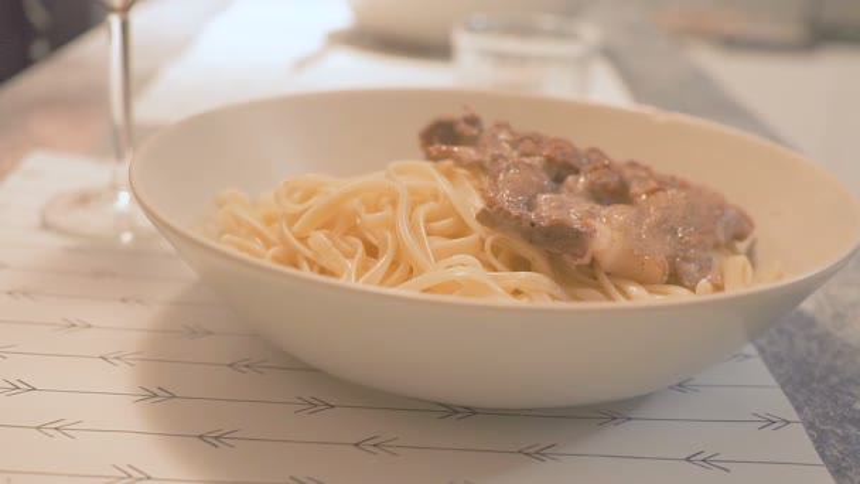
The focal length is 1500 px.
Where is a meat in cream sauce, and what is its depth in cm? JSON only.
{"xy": [590, 204], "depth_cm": 45.2}
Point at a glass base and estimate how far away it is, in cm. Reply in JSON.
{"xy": [99, 215], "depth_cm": 52.4}
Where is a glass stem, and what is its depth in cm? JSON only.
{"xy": [120, 95], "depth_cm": 53.1}
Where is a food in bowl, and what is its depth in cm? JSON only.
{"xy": [501, 224], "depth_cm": 42.7}
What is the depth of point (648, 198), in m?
0.459
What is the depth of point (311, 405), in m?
0.402
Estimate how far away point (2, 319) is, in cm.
43.6
